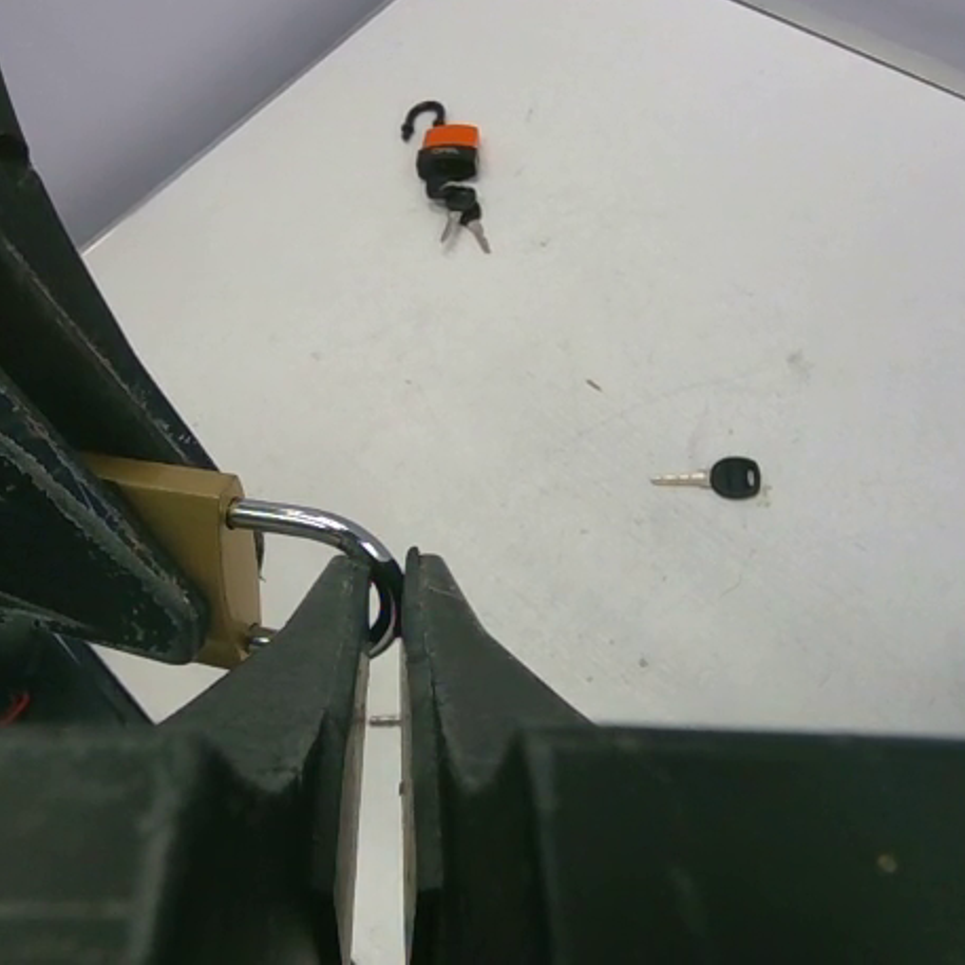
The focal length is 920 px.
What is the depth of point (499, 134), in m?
0.717
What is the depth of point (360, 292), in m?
0.669
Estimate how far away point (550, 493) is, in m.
0.572
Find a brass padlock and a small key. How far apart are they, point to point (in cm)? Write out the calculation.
Brass padlock: pixel (180, 499), depth: about 14.0 cm
Small key: pixel (733, 478), depth: about 55.1 cm
Gap in the image plane: about 23.7 cm
Depth gap = 55.1 - 14.0 = 41.1 cm
Distance = sqrt(gap in the image plane^2 + depth gap^2) = sqrt(23.7^2 + 41.1^2) = 47.4 cm
